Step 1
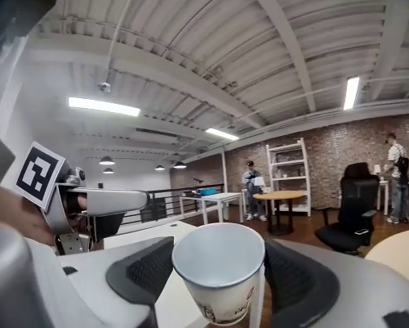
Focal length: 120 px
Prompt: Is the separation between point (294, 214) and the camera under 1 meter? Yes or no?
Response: No

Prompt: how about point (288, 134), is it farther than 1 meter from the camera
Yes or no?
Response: Yes

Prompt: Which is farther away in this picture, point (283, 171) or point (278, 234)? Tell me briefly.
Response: Point (283, 171), by depth.

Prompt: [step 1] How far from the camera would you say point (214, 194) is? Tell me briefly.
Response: The camera is 3.19 meters from point (214, 194).

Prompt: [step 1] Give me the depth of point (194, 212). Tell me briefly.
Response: The depth is 4.16 meters.

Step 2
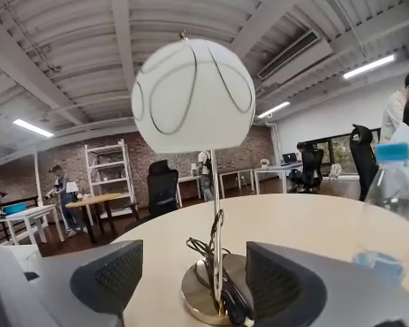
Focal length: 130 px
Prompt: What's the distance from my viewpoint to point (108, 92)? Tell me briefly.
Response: 2.40 meters, roughly.

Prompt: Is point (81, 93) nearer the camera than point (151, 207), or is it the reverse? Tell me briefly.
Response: The closer one is point (151, 207).

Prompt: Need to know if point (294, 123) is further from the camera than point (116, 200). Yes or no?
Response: Yes

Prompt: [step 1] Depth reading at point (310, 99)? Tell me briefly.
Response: The camera is 2.01 meters from point (310, 99).

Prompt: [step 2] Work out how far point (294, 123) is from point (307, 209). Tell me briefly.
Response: Around 5.61 meters.

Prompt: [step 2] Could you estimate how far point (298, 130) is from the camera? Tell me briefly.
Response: I'd say 4.64 meters.

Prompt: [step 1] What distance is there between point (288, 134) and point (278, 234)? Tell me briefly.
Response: Somewhere around 3.04 meters.

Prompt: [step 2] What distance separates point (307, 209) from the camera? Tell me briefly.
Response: Maybe 0.48 meters.

